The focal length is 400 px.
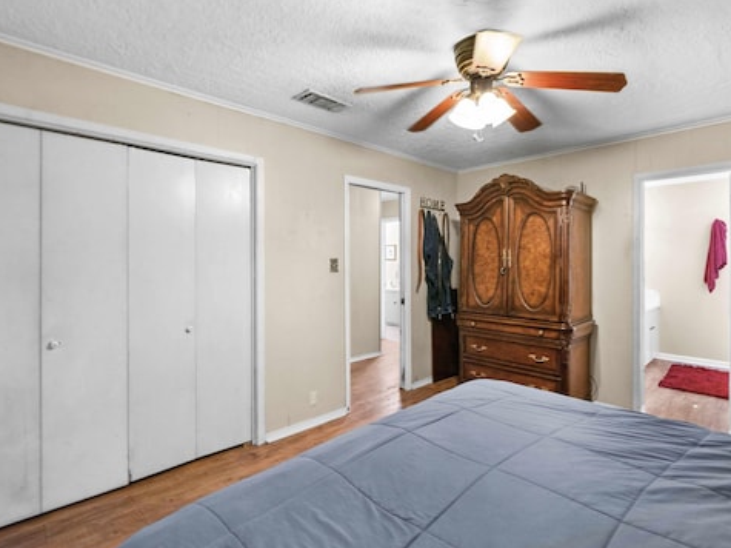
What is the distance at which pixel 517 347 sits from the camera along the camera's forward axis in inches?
131

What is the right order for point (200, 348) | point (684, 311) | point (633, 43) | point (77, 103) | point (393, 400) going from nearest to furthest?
1. point (633, 43)
2. point (77, 103)
3. point (200, 348)
4. point (393, 400)
5. point (684, 311)

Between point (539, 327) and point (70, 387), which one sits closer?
point (70, 387)

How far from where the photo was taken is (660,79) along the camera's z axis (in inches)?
87.0

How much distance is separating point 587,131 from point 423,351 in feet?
8.62

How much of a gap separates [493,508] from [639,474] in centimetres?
50

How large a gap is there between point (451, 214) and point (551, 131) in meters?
1.54

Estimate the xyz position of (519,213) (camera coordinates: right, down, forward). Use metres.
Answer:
(1.34, -0.52, 3.34)

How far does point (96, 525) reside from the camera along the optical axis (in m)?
2.20

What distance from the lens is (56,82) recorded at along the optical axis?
2.27m

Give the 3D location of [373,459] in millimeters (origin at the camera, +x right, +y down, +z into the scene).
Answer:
(33, 606, 1318)

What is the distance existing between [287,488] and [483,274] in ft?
9.29

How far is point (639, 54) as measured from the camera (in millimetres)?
1963

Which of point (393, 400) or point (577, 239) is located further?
point (393, 400)

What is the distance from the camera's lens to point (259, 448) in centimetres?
297

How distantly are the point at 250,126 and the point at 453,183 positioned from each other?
2447 mm

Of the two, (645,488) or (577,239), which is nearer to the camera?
(645,488)

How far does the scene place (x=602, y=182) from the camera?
339 cm

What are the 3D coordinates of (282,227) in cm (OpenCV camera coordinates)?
(-62, -36, 315)

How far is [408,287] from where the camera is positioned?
4.15 meters

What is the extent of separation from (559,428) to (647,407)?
2.75 meters

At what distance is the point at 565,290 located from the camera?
3.08 meters

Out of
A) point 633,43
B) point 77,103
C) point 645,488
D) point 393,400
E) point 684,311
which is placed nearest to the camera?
point 645,488
